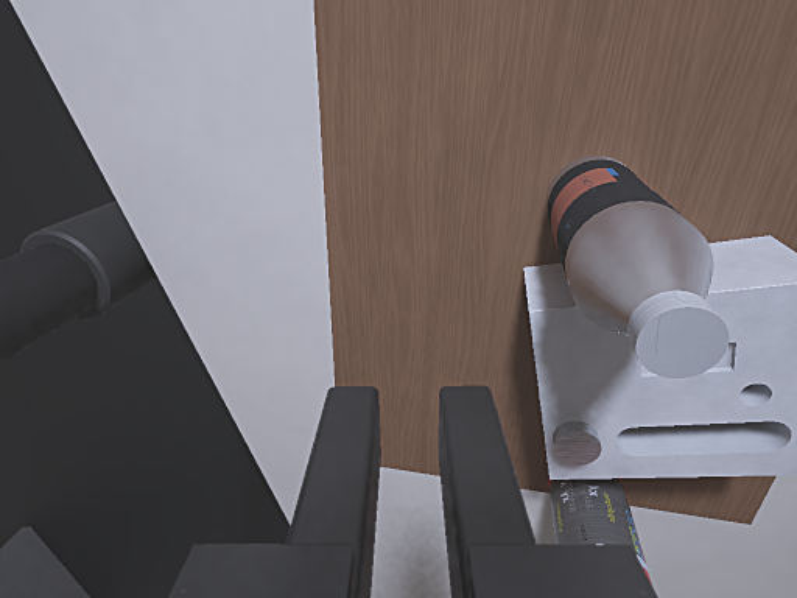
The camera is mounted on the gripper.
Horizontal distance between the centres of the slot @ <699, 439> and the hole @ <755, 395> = 5 cm
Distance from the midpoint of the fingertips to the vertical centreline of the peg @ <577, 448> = 20 cm
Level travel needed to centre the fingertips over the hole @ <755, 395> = 23 cm
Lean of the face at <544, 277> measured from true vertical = 0 degrees
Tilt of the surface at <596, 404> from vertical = 90 degrees
